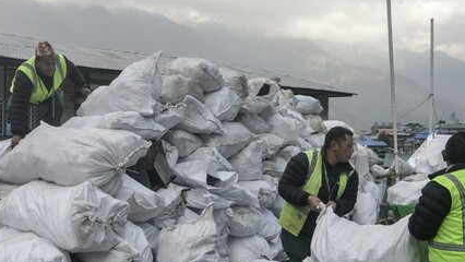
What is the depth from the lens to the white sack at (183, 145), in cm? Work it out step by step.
Edge pixels: (173, 129), (191, 153)
Real size across the view ≈ 28.3 cm
Size in pixels = √((191 − 173)² + (153 − 129)²) = 30 px
Focal length ≈ 520 px
Distance = focal length × real size / size in pixels = 520 × 28.3 / 30 = 490.5 cm
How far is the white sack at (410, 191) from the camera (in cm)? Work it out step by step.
Edge pixels: (387, 203), (427, 176)
Real size across the view ≈ 38.9 cm
Size in pixels = √((427 − 387)² + (203 − 176)²) = 48 px
Distance = focal length × real size / size in pixels = 520 × 38.9 / 48 = 421.4 cm
